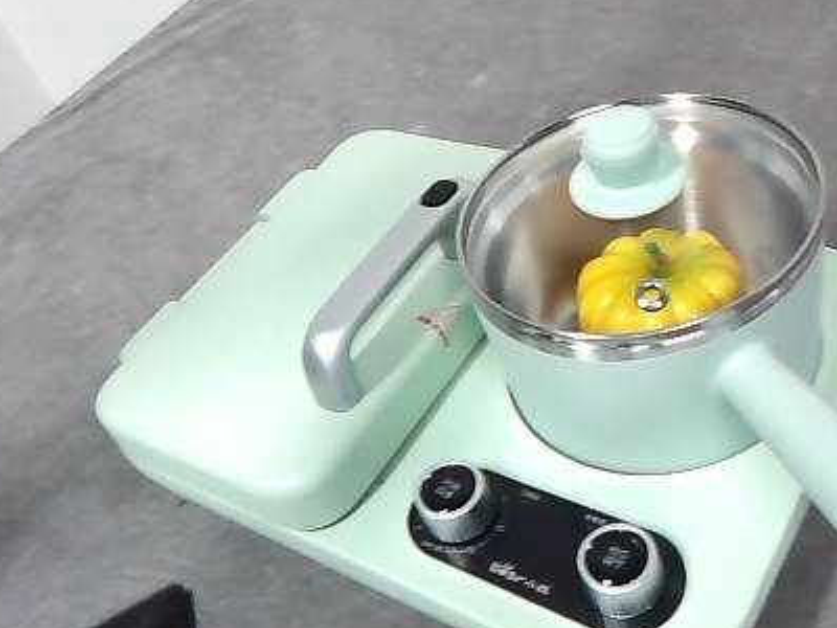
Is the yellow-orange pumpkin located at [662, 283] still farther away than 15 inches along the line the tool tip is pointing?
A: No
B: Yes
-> A
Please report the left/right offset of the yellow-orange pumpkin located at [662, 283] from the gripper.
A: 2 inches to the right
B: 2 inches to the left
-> A
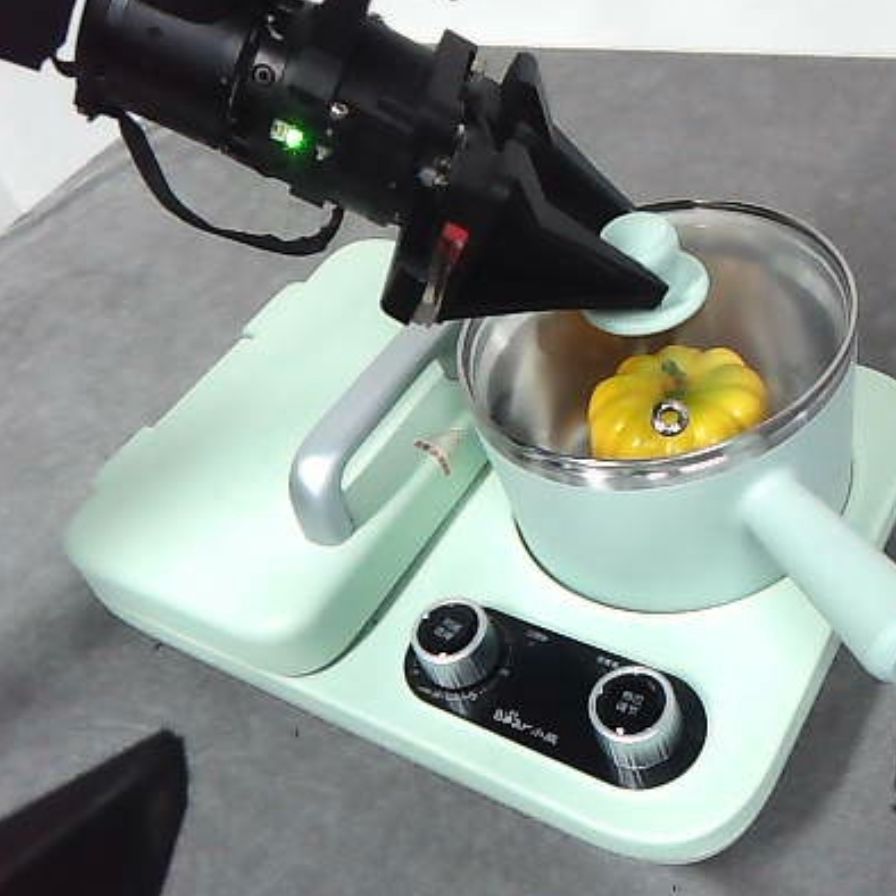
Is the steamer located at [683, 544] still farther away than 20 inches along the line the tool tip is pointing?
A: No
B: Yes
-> A
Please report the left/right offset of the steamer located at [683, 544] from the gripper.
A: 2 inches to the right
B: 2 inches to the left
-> A
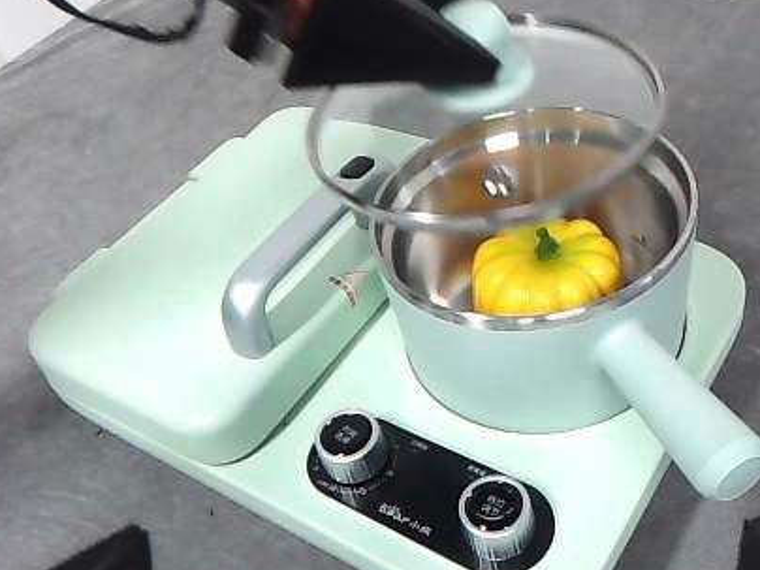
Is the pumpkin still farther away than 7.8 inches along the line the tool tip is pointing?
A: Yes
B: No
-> A
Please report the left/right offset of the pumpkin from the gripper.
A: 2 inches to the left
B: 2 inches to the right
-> B
